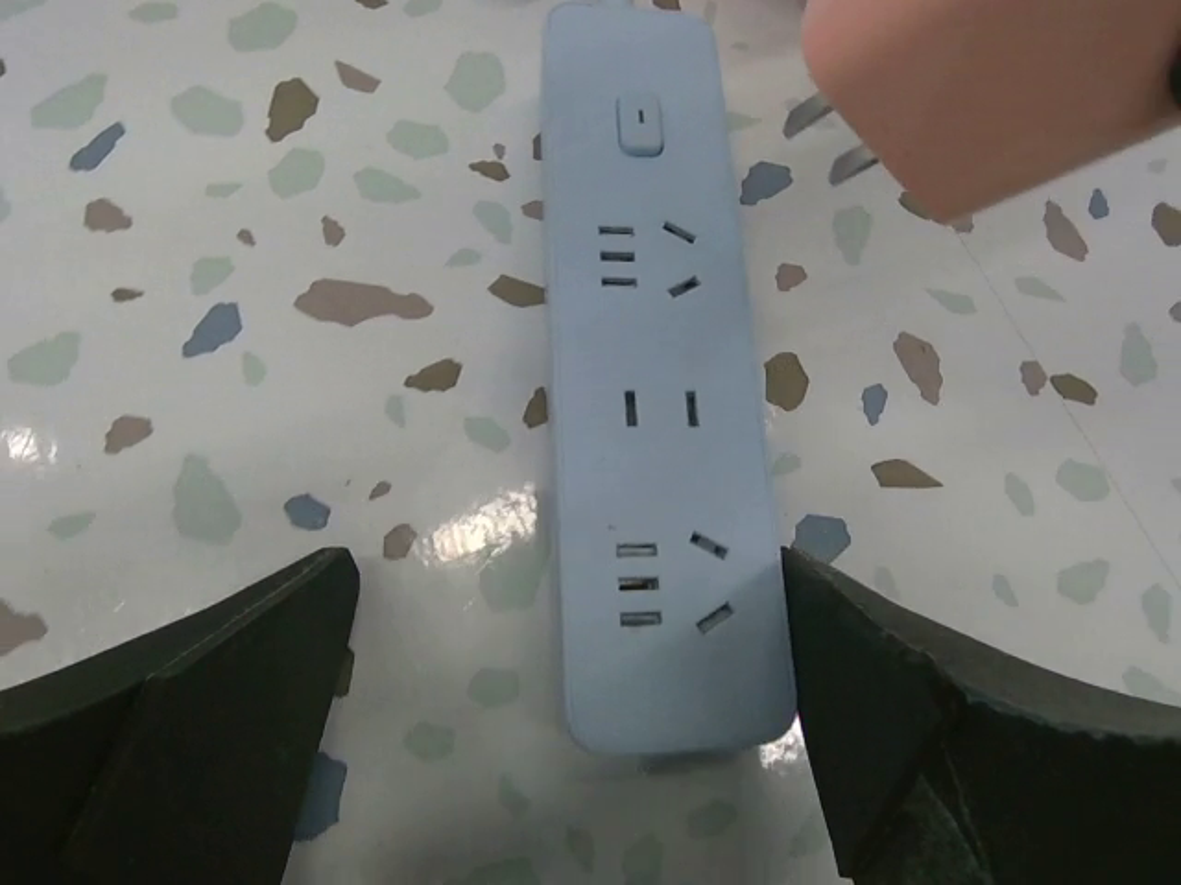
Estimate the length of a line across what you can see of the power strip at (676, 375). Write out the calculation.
True size ≈ 4.2 cm
Endpoints: (554, 383), (756, 371)
Size in the image = √((756 - 554)² + (383 - 371)²) = 202 px
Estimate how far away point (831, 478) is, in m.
0.18
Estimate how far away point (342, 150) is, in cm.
18.4
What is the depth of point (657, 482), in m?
0.14
